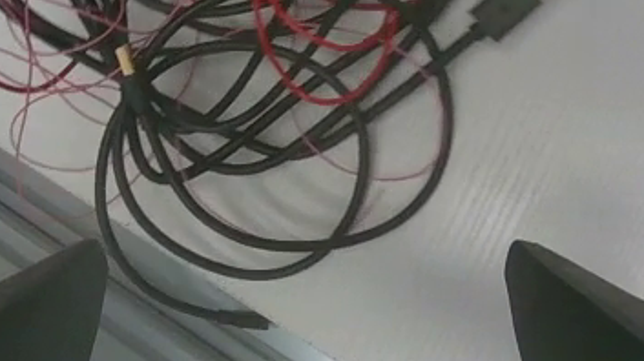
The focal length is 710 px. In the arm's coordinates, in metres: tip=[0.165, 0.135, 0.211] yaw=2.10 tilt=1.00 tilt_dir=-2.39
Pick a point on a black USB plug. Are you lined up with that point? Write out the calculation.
Black USB plug: pixel (519, 0)
Spot straight below the gripper: (450, 245)
Gap right in the picture ≈ 0.036 m
Gap up in the picture ≈ 0.112 m
Picture right, in the arm's axes = (cos(yaw), sin(yaw)) = (cos(2.10), sin(2.10)) = (-0.505, 0.863)
Picture up, in the arm's axes = (-sin(yaw), cos(yaw)) = (-0.863, -0.505)
Move = gap right × picture right + gap up × picture up = 0.036 × (-0.505, 0.863) + 0.112 × (-0.863, -0.505) = (-0.115, -0.025) m
Target = tip + move = (0.165, 0.135) + (-0.115, -0.025) = (0.050, 0.110) m
Distance to move = √((-0.115)² + (-0.025)²) = 0.118 m
Lined up (within 0.02 m)? 0.118 ≥ 0.02, so no
